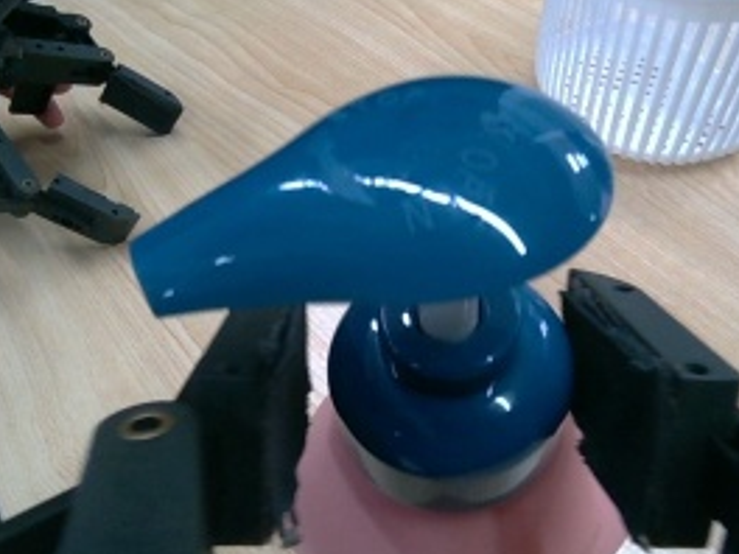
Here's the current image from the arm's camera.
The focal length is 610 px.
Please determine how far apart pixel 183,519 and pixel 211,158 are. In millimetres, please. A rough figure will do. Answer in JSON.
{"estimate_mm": 301}
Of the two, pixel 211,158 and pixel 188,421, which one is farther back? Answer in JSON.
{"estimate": "pixel 211,158"}
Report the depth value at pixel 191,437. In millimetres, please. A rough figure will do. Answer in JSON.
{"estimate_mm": 65}
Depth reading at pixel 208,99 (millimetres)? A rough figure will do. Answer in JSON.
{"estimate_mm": 368}
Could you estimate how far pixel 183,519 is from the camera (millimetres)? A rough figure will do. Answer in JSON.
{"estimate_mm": 54}
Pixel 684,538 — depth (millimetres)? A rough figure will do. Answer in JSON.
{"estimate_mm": 75}
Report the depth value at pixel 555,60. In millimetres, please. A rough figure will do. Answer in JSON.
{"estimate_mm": 290}
